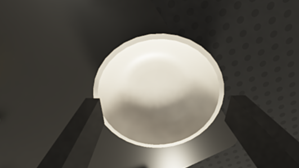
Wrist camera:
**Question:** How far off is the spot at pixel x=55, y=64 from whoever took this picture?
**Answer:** about 11.7 centimetres

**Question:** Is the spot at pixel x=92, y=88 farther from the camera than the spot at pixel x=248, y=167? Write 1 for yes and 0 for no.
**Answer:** 0

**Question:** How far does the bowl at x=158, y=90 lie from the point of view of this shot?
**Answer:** about 12.2 centimetres

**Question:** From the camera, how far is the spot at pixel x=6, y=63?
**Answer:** about 11.7 centimetres

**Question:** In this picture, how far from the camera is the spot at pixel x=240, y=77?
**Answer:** about 12.2 centimetres

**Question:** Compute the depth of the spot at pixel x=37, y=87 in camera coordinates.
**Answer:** about 12.6 centimetres

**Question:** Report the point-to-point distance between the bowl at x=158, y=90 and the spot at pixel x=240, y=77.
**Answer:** about 6.6 centimetres

